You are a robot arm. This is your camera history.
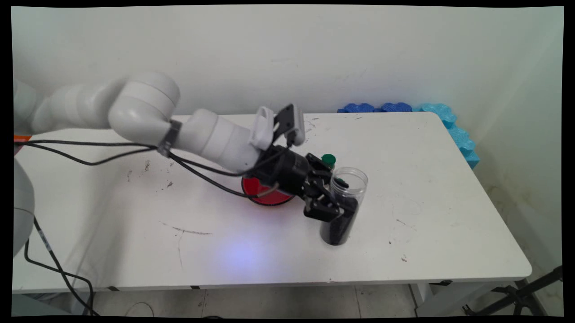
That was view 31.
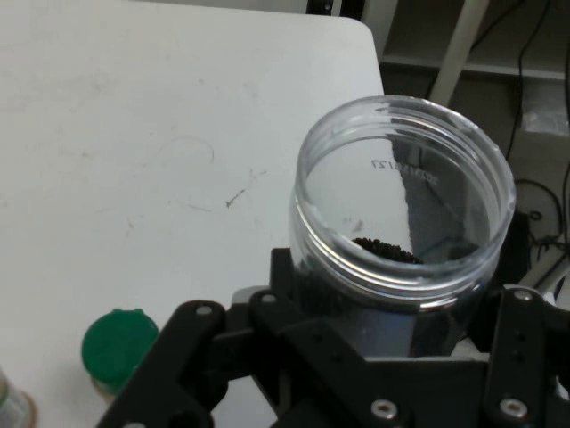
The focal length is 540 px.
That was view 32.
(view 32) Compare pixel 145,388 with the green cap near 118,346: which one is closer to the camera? Pixel 145,388 is closer to the camera.
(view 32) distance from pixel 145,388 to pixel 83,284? Around 293 mm.
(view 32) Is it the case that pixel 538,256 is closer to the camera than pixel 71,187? nope
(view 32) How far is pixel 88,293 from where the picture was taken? It's about 374 mm away.
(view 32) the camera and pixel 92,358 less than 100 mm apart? nope
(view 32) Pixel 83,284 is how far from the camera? Its depth is about 377 mm.
